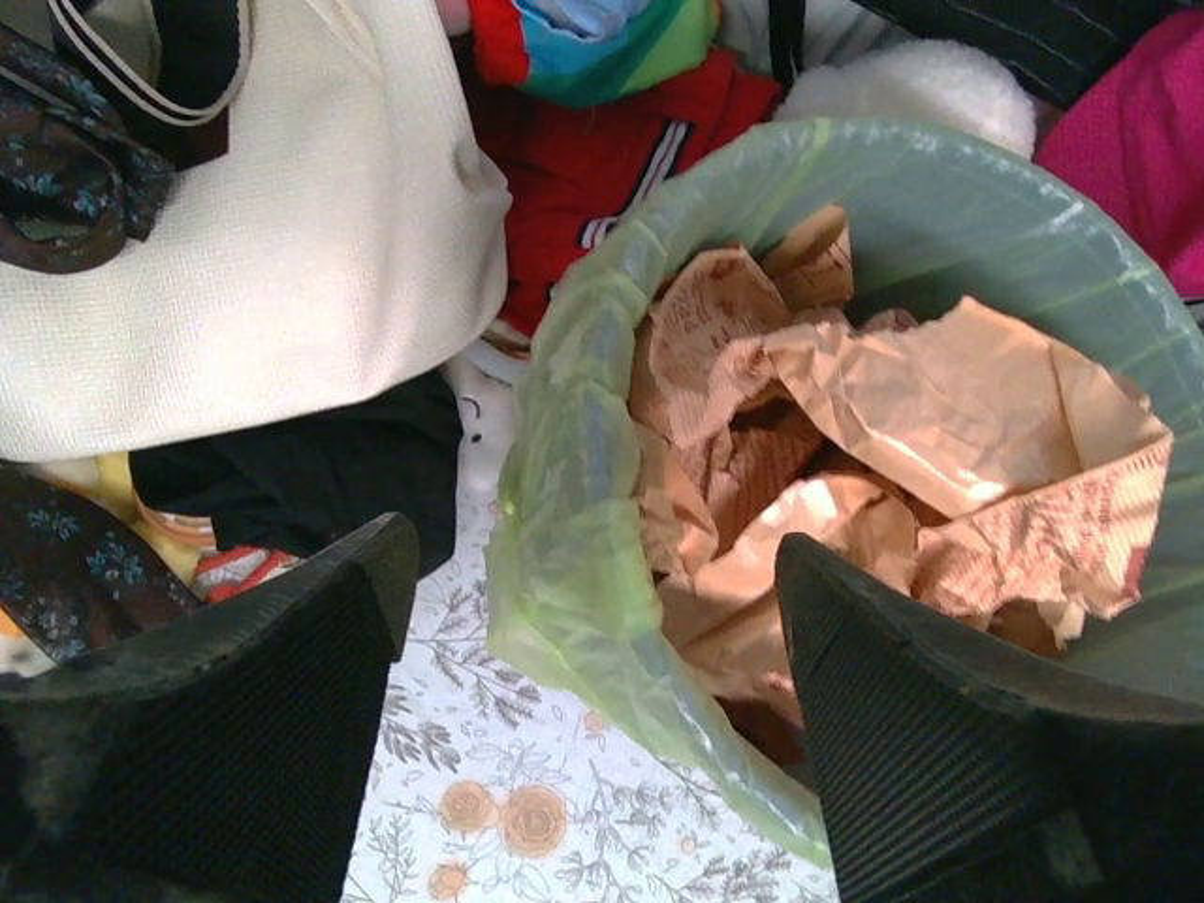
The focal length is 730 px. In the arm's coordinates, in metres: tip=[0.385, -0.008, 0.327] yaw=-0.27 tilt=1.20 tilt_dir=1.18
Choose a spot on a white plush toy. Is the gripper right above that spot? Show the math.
White plush toy: pixel (947, 83)
Going straight down, the gripper lands at: (440, 623)
Offset right in the image ≈ 0.218 m
Offset up in the image ≈ 0.275 m
Image right, in the arm's axes = (cos(yaw), sin(yaw)) = (cos(-0.27), sin(-0.27)) = (0.964, -0.267)
Image up, in the arm's axes = (-sin(yaw), cos(yaw)) = (0.267, 0.964)
Move = offset right * image right + offset up * image up = 0.218 * (0.964, -0.267) + 0.275 * (0.267, 0.964) = (0.284, 0.207) m
New position = tip + move = (0.385, -0.008) + (0.284, 0.207) = (0.669, 0.199) m
Length of the move = sqrt(0.284^2 + 0.207^2) = 0.351 m
Lined up (within 0.02 m)? 0.351 >= 0.02, so no
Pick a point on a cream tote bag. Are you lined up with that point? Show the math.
Cream tote bag: pixel (320, 264)
Going straight down, the gripper lands at: (440, 623)
Offset right in the image ≈ -0.079 m
Offset up in the image ≈ 0.145 m
Image right, in the arm's axes = (cos(yaw), sin(yaw)) = (cos(-0.27), sin(-0.27)) = (0.964, -0.267)
Image up, in the arm's axes = (-sin(yaw), cos(yaw)) = (0.267, 0.964)
Move = offset right * image right + offset up * image up = -0.079 * (0.964, -0.267) + 0.145 * (0.267, 0.964) = (-0.037, 0.161) m
New position = tip + move = (0.385, -0.008) + (-0.037, 0.161) = (0.348, 0.153) m
Length of the move = sqrt((-0.037)^2 + 0.161^2) = 0.165 m
Lined up (within 0.02 m)? 0.165 >= 0.02, so no
